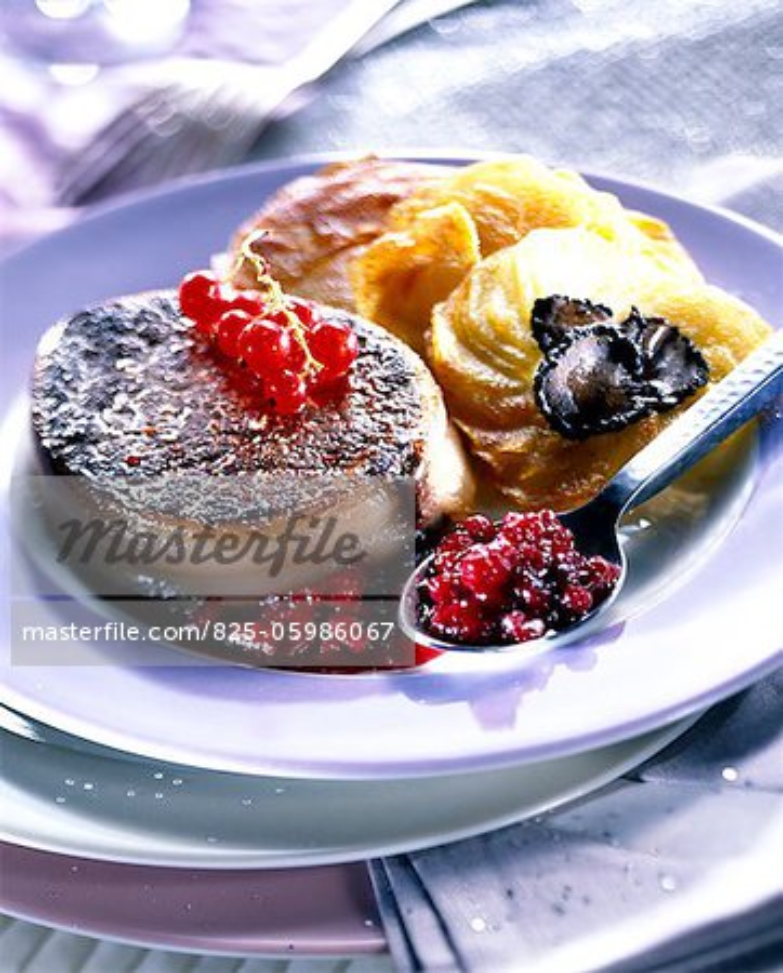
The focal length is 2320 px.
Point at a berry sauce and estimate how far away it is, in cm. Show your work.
Position in the image: (509, 580)
Opposite edges: (418, 595), (615, 565)
Size in the image = sqrt((615 - 418)**2 + (595 - 565)**2) = 199 px
Physical size ~ 3.9 cm
Distance = focal length * physical size / size in the image = 2320 * 3.9 / 199 = 45.5 cm
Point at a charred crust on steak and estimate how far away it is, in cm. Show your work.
Position in the image: (215, 405)
Opposite edges: (33, 388), (427, 418)
Size in the image = sqrt((427 - 33)**2 + (418 - 388)**2) = 395 px
Physical size ~ 8.4 cm
Distance = focal length * physical size / size in the image = 2320 * 8.4 / 395 = 49.3 cm
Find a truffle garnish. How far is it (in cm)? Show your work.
Position in the image: (608, 366)
Opposite edges: (541, 362), (708, 377)
Size in the image = sqrt((708 - 541)**2 + (377 - 362)**2) = 168 px
Physical size ~ 3.6 cm
Distance = focal length * physical size / size in the image = 2320 * 3.6 / 168 = 49.7 cm
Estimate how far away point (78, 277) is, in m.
0.572
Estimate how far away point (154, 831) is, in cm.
42.9
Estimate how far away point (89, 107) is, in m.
0.667
